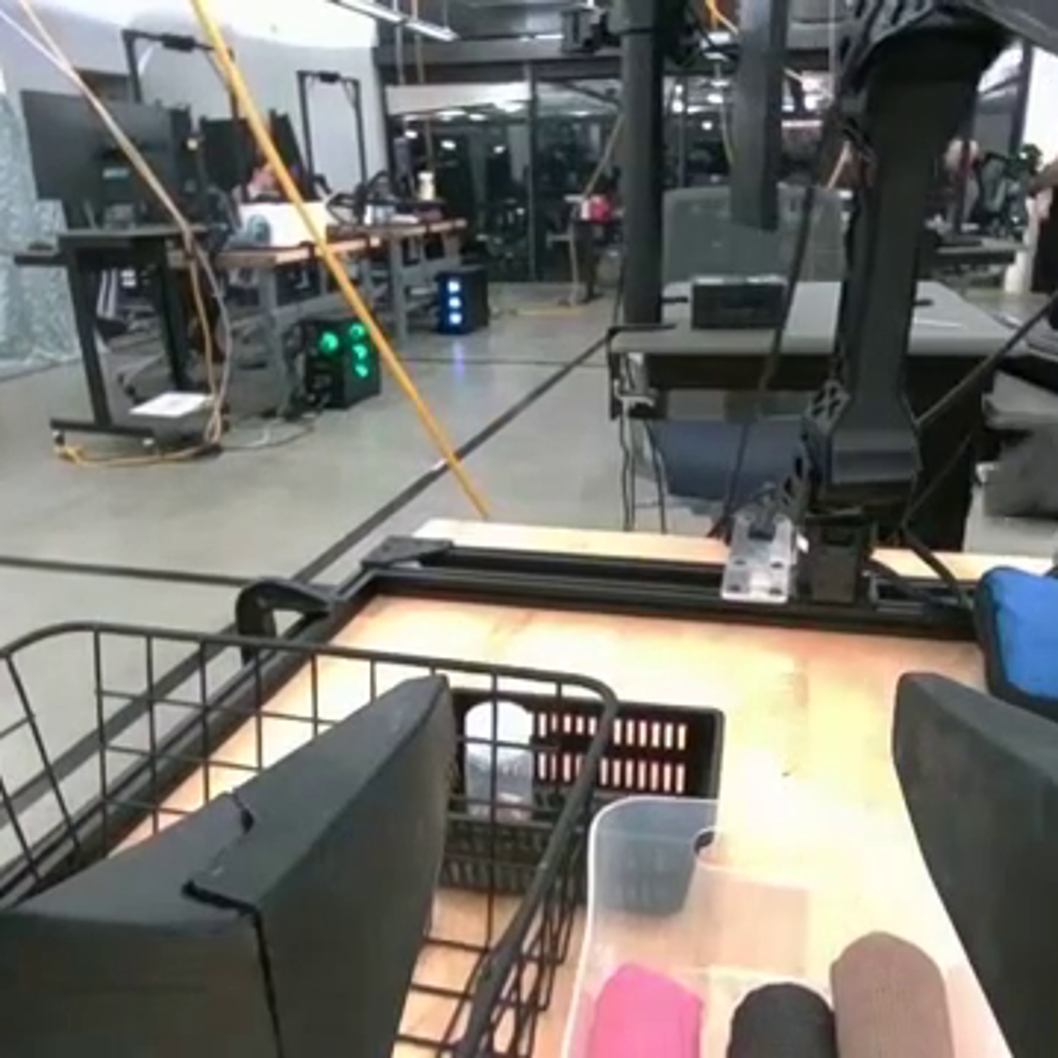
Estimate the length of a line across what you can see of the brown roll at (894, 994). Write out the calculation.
Actual size ≈ 3.8 cm
Opposite edges: (833, 994), (944, 994)
Apparent size = 944 - 833 = 111 px
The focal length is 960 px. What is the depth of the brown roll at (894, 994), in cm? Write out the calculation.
Depth = focal length × actual size / apparent size = 960 × 3.8 / 111 = 32.9 cm
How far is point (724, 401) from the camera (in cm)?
119.3
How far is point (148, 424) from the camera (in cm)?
421.8
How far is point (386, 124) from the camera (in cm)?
533.9
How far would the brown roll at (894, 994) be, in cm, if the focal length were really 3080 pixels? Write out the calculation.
Depth = focal length × actual size / apparent size = 3080 × 3.8 / 111 = 105.4 cm
